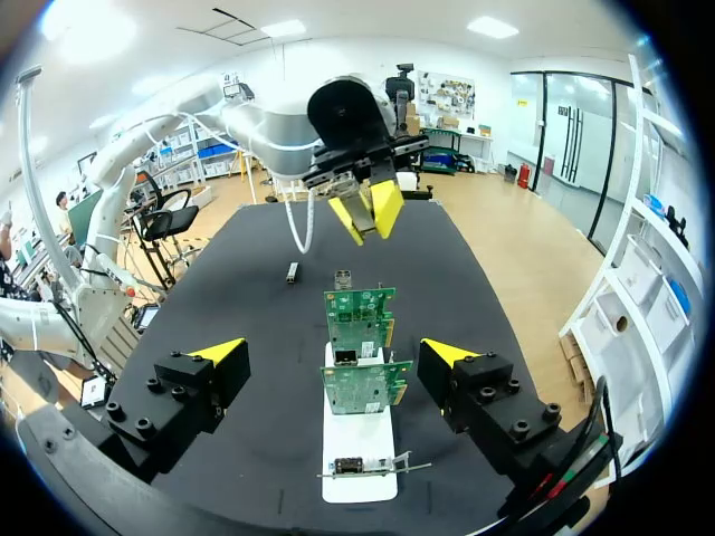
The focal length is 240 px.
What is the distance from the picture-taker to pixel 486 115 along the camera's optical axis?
3.104m

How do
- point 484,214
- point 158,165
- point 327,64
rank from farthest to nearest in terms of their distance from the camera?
point 327,64, point 158,165, point 484,214

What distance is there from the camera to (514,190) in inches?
115.59

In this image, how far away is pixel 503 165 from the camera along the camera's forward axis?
137.79 inches

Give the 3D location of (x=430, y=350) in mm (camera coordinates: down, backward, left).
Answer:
(37, -88, -37)

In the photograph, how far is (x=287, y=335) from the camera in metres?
0.343

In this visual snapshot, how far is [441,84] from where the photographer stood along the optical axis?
289.4 cm

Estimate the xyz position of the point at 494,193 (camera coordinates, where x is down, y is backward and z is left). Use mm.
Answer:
(-943, -2739, -2150)

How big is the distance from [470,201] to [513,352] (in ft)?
8.917

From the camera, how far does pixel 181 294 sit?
0.420 meters

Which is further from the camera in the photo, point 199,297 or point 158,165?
point 158,165

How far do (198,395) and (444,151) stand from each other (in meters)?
3.994

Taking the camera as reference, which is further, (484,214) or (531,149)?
(531,149)

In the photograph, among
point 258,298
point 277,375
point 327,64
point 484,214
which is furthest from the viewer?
point 327,64

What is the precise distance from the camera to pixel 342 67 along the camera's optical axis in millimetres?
2679

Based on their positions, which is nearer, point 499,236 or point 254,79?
point 499,236

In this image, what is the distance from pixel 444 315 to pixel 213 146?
4.493 m

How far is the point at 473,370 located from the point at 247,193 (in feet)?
11.344

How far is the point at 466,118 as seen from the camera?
3.203 m

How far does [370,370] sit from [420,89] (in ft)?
14.001

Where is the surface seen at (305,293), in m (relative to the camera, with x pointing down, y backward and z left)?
(0.059, -0.418, 0.066)

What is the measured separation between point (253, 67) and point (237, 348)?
427.5 cm

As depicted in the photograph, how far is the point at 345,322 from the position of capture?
23.5 cm
